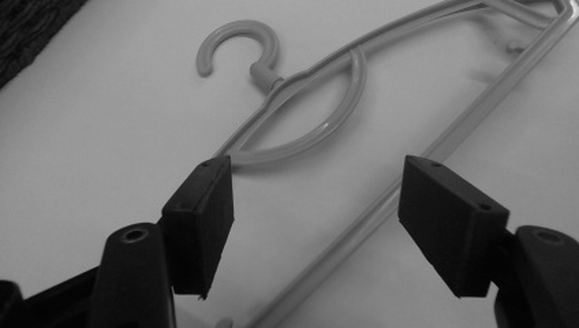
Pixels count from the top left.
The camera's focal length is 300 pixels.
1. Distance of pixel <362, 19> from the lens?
0.233 metres
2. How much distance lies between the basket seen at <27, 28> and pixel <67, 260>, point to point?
0.192 metres
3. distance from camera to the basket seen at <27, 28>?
0.238 metres
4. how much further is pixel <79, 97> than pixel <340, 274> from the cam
0.061 metres
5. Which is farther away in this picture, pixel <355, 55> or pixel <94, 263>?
pixel <355, 55>
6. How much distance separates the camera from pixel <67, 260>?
0.184 metres
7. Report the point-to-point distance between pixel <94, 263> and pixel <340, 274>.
0.150 metres
